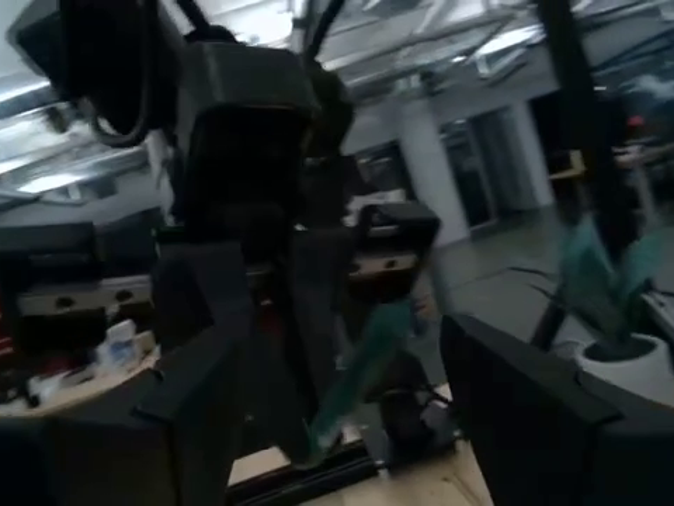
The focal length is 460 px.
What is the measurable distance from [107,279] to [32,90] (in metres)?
4.340

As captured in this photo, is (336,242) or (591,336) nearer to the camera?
(336,242)

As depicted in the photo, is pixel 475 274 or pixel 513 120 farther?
pixel 513 120

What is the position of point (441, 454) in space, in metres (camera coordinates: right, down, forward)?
(0.137, 0.265, 0.599)

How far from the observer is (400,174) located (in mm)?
5115

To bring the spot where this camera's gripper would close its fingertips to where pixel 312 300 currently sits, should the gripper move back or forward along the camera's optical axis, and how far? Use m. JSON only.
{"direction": "forward", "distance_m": 0.057}

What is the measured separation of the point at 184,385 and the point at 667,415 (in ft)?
0.222

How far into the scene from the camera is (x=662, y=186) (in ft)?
15.214

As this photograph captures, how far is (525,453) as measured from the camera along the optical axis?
75mm

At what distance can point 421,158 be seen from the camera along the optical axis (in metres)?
5.142

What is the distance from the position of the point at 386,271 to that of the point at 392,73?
205.56 inches

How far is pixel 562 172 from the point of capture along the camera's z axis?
17.063ft

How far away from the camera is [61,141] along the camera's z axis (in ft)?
14.401

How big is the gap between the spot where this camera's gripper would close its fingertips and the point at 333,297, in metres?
0.062

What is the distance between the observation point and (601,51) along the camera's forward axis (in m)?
4.696

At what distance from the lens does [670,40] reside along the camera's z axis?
15.303 feet

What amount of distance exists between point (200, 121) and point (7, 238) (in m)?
0.075

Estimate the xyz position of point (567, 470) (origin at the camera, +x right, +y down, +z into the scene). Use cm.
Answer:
(3.3, 3.1, 6.5)

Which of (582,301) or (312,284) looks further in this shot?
(582,301)

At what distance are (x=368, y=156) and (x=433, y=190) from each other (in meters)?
0.813

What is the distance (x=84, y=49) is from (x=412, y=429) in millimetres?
572

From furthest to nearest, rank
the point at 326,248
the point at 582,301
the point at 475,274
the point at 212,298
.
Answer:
1. the point at 475,274
2. the point at 582,301
3. the point at 326,248
4. the point at 212,298

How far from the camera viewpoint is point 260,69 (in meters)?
0.161

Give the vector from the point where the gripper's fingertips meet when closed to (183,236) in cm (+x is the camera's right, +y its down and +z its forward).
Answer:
(-6.4, -2.6, 6.2)

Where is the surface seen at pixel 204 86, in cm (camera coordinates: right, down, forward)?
(-4.5, -5.7, 15.3)

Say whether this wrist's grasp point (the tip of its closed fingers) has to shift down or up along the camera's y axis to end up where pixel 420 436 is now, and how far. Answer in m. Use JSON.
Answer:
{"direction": "down", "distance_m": 0.227}

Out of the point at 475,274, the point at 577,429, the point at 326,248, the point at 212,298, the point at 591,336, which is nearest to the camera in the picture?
the point at 577,429
